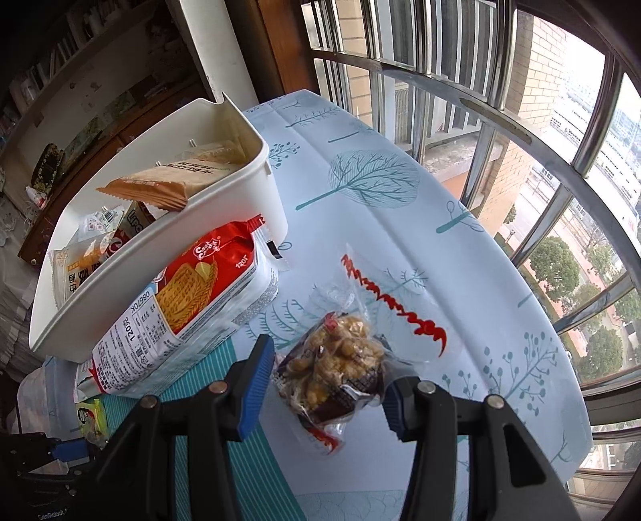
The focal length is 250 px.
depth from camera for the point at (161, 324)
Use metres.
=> around 0.12 metres
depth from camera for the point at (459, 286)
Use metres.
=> around 0.16 metres
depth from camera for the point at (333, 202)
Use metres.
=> around 0.21 metres
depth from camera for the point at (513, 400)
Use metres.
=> around 0.11 metres
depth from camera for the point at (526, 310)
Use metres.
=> around 0.14 metres
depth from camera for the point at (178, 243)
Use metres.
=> around 0.13 metres
